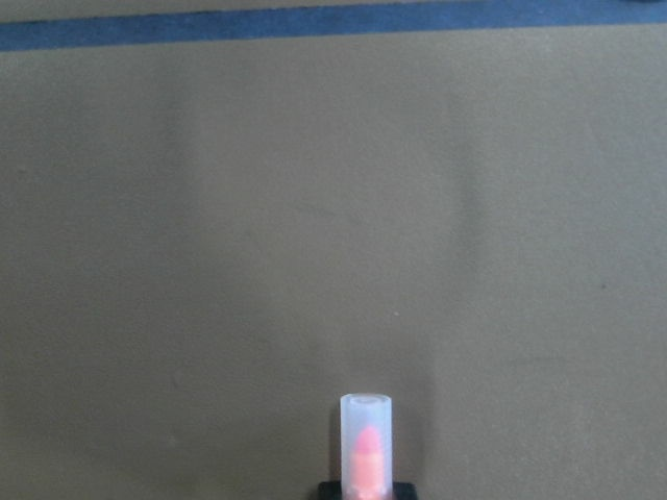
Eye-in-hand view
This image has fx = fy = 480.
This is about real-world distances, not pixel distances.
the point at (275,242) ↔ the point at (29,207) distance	3.3 inches
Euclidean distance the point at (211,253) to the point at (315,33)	3.2 inches
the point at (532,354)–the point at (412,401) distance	1.6 inches
